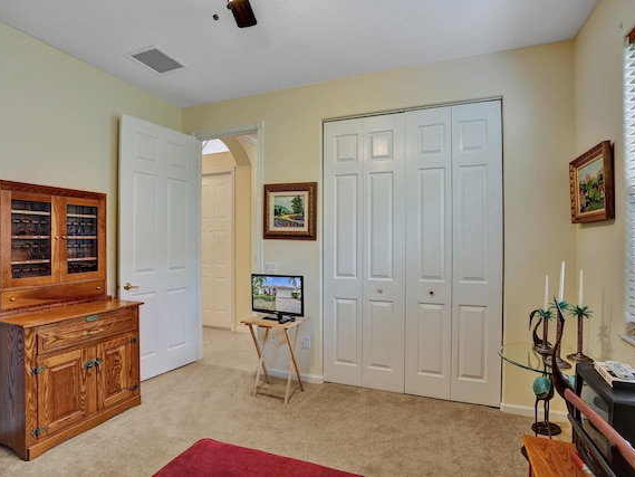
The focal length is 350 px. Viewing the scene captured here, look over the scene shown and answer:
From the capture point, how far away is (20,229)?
2491 mm

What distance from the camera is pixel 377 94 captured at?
3.04 m

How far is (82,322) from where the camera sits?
2.44 meters

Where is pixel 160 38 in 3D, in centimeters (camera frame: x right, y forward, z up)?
(-115, 261, 146)

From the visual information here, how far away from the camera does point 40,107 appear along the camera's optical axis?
2691mm

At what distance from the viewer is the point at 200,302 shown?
391 cm

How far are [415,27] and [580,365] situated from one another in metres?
2.26

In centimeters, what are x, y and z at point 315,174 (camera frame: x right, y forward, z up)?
(-2, 326, 59)

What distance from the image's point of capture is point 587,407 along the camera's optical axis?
3.22ft

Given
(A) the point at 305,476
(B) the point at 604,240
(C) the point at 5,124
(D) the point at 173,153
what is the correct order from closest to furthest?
(A) the point at 305,476
(B) the point at 604,240
(C) the point at 5,124
(D) the point at 173,153

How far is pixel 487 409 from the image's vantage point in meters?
2.67

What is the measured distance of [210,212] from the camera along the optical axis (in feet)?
17.8

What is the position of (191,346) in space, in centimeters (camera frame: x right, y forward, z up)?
(-134, 379, -115)

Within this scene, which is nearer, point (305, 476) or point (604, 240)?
point (305, 476)

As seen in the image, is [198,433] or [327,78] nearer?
[198,433]

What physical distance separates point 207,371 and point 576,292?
3288 millimetres

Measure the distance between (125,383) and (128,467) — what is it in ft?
2.57

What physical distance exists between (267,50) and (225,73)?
0.56m

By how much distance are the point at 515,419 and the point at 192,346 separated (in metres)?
3.06

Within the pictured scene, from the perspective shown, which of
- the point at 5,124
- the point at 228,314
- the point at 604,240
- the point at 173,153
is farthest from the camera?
the point at 228,314

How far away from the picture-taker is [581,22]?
2280 millimetres

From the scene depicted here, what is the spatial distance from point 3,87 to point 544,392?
3940mm

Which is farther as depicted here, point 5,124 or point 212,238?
point 212,238
